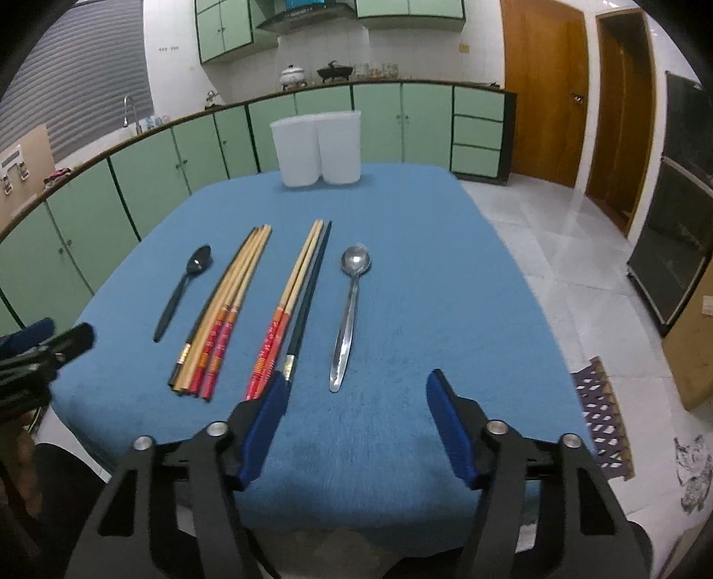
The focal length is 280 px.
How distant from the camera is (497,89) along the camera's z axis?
127.0cm

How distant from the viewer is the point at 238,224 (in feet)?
1.180

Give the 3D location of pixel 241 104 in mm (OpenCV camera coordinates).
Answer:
(-976, -1687, 1719)

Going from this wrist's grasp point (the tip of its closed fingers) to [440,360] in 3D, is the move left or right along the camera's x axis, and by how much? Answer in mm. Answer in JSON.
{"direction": "right", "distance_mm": 57}

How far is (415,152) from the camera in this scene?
1816 mm

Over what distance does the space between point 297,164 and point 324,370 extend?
38.2 centimetres

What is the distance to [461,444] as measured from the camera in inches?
2.74

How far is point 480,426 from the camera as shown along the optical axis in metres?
0.074

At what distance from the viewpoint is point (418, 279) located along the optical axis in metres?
0.243

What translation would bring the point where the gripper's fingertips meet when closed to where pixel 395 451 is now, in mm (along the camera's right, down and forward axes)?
(21, 47, 8)

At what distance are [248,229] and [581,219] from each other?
214.6cm

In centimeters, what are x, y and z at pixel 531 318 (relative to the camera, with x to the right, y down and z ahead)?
(15.0, 1.3, 19.9)

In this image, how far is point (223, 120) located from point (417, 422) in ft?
7.685

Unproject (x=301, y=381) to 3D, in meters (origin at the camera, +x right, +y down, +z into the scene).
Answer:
(-0.037, 0.052, 0.175)

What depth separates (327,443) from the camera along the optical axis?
0.143 meters

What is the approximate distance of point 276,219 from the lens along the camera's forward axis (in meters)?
0.355

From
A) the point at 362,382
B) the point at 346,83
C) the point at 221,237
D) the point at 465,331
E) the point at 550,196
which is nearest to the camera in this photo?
the point at 362,382

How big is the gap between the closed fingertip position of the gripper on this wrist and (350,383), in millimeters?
46

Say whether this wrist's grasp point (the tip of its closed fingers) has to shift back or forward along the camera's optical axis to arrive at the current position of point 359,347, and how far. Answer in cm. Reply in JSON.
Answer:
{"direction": "forward", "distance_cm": 6.4}

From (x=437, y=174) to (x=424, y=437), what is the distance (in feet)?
1.528

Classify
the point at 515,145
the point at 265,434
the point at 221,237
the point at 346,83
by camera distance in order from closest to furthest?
the point at 265,434 → the point at 221,237 → the point at 346,83 → the point at 515,145

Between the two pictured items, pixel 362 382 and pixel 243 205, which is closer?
pixel 362 382

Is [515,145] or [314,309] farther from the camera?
[515,145]

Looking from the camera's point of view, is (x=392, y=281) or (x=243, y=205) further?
(x=243, y=205)

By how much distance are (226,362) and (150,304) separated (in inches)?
6.05

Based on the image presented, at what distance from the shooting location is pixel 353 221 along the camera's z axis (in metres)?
0.332

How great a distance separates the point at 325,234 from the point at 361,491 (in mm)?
260
